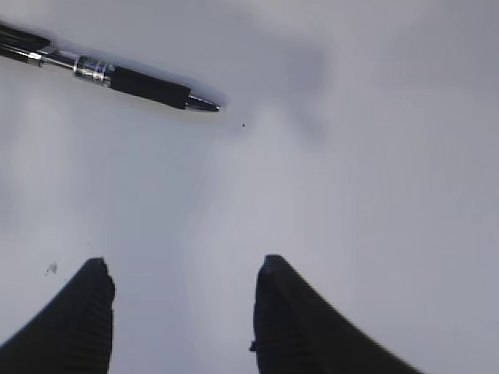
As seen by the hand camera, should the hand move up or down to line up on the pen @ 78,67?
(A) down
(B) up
B
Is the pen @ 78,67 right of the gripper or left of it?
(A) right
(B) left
B
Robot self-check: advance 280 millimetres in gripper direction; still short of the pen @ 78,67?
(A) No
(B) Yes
A
